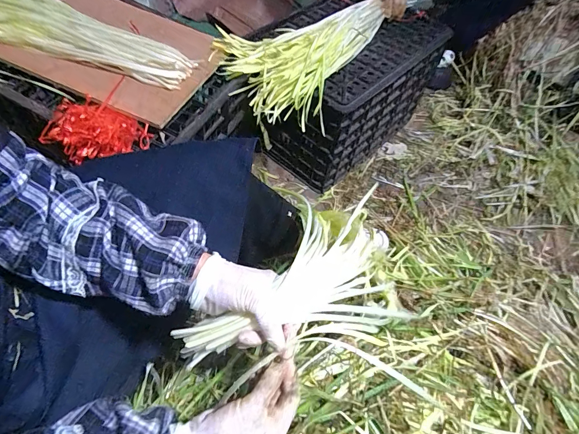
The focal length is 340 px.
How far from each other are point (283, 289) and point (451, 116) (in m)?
1.029

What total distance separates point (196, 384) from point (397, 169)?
2.525 ft

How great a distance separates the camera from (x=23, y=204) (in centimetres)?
30.3

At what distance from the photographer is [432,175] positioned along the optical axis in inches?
38.98

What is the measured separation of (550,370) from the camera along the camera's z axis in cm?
59.5

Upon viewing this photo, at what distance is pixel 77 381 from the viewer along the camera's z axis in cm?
41.7

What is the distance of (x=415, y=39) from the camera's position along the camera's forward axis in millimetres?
923

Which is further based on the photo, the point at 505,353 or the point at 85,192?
the point at 505,353

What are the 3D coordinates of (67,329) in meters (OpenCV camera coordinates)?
(-0.249, 0.126, 0.365)

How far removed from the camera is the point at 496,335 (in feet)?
2.048

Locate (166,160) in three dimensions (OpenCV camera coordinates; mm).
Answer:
(-157, -72, 423)

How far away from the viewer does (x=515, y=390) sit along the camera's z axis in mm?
557

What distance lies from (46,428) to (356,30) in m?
0.895

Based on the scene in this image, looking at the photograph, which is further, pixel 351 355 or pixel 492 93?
pixel 492 93

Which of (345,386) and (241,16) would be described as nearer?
(345,386)

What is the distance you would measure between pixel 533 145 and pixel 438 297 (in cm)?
63.5

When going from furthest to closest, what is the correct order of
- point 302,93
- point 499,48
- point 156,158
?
1. point 499,48
2. point 302,93
3. point 156,158

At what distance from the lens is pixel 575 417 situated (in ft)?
1.848

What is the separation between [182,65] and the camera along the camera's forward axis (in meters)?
0.632

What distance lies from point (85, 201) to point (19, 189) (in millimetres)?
55

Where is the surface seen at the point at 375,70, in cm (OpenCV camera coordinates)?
(19.6, -34.1, 80.5)

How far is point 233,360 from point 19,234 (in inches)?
12.05

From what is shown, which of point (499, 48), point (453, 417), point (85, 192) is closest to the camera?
point (85, 192)
